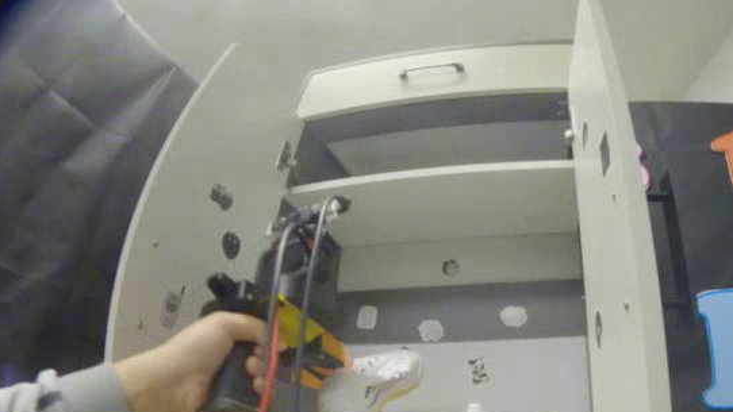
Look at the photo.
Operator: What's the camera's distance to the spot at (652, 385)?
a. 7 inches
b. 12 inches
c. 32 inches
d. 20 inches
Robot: a.
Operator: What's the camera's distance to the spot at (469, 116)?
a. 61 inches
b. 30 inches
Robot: b.
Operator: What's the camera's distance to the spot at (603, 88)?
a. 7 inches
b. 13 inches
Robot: b.
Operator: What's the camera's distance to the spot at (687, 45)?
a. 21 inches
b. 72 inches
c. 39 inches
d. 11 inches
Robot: b.
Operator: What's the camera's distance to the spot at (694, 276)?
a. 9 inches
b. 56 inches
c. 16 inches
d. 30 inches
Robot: d.
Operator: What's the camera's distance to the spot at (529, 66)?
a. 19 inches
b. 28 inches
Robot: b.
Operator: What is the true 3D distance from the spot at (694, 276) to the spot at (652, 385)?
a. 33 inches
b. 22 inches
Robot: a.
